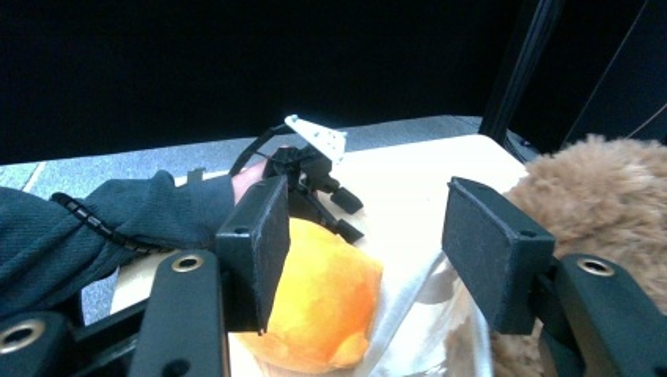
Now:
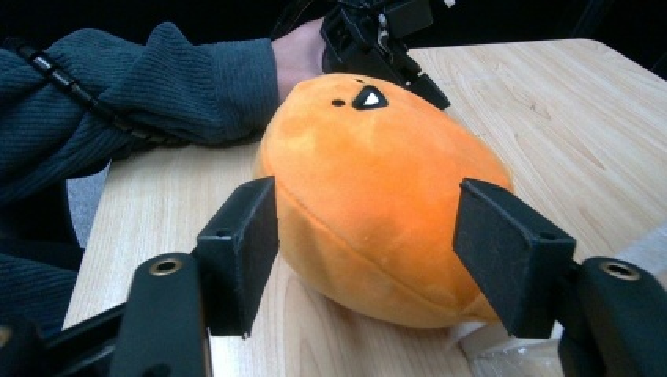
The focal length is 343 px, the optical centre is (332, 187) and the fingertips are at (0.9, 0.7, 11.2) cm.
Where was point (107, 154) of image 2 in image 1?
[119, 264]
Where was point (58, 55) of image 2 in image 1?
[91, 205]
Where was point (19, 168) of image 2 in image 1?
[62, 282]
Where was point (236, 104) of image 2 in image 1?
[208, 226]
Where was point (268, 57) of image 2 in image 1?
[229, 192]
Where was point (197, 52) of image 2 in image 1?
[181, 194]
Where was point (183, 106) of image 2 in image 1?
[172, 231]
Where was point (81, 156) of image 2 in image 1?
[102, 269]
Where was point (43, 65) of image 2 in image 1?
[81, 215]
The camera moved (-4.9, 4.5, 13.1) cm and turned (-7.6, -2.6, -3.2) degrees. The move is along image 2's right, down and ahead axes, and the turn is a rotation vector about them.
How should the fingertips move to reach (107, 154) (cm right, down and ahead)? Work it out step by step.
Same point in image 1: (119, 264)
Lens distortion: small
Without the rotation = (119, 264) rotated by (7.6, 2.6, 3.2) degrees = (141, 205)
Disparity in y = 205 − 154 = 51 px
Pixels from centre = 205 − 187 = 18 px
Depth = (focal length × move down − pixels from centre × move ahead) / disparity = (343 × 4.5 − 18 × 13.1) / 51 = (1543.5 − 235.8) / 51 = 1307.7 / 51 = 25.6 cm
Right of the camera ≈ -17.0 cm
Down from the camera ≈ -2.5 cm
Offset = (right, down, depth) − fingertips = (-17.0, -2.5, 25.6) − (0.9, 0.7, 11.2) = (-17.9, -3.2, 14.4) cm
Between the fingers? no
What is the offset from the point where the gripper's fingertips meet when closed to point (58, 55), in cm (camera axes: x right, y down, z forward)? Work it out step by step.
Same point in image 1: (91, 205)
Lens distortion: small
Without the rotation = (91, 205) rotated by (7.6, 2.6, 3.2) degrees = (113, 147)
Disparity in y = 147 − 55 = 92 px
Pixels from centre = 147 − 187 = -40 px
Depth = (focal length × move down − pixels from centre × move ahead) / disparity = (343 × 4.5 − (-40) × 13.1) / 92 = (1543.5 − (-524)) / 92 = 2067.5 / 92 = 22.5 cm
Right of the camera ≈ -18.2 cm
Down from the camera ≈ -8.7 cm
Offset = (right, down, depth) − fingertips = (-18.2, -8.7, 22.5) − (0.9, 0.7, 11.2) = (-19.1, -9.4, 11.3) cm
Between the fingers? no
